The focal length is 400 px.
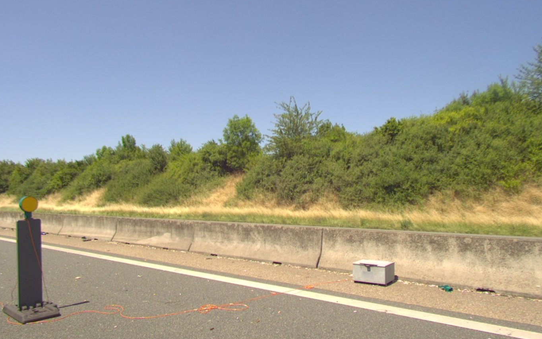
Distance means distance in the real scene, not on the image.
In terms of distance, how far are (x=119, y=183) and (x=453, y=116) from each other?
137ft

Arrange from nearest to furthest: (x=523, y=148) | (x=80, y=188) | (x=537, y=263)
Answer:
(x=537, y=263), (x=523, y=148), (x=80, y=188)

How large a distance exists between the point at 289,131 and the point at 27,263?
109 ft

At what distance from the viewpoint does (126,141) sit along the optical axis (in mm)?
75480

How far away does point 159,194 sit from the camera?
4555cm

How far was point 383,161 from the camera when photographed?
97.6 ft

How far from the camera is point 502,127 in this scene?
28163 millimetres

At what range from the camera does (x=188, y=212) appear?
121 ft

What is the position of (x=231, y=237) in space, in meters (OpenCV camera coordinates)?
(-0.97, 1.62, 9.57)

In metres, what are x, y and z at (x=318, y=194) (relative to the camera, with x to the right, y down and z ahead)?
(3.99, 2.05, 33.40)

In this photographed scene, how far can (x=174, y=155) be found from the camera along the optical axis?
62542mm

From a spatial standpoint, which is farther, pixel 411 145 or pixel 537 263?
pixel 411 145

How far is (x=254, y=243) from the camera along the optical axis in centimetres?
911

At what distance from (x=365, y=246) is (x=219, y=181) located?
3825cm

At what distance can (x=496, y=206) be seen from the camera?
81.7 feet

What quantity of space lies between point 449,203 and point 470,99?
18671 mm

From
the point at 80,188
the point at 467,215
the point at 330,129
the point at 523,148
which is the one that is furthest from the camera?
the point at 80,188

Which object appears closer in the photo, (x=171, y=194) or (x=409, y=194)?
(x=409, y=194)

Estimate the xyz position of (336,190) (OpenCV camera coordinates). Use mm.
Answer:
(5382, 1718, 32980)

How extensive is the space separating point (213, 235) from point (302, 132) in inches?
1284

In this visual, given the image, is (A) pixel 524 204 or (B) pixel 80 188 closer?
(A) pixel 524 204

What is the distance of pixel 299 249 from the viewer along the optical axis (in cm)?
829

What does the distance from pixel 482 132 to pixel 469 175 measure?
3.92 meters
